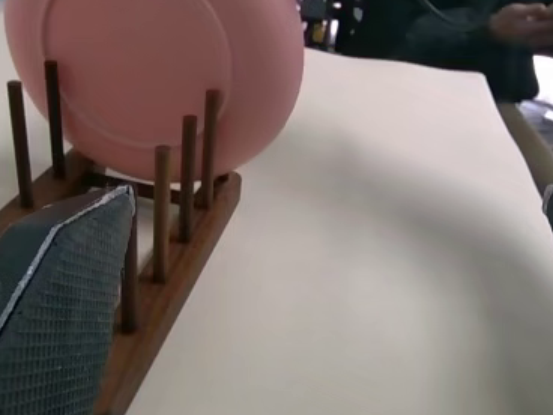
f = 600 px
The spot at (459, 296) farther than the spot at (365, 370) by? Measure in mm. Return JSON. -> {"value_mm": 58}
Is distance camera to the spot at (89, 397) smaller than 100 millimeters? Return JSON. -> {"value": true}
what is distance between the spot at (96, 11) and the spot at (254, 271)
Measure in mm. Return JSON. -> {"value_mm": 174}
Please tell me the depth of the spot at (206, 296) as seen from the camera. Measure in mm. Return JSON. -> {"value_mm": 328}
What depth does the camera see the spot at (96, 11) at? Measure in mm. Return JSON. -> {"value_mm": 326}
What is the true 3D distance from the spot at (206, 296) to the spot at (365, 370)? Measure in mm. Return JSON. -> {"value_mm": 93}
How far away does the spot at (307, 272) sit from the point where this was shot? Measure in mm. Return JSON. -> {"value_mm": 356}
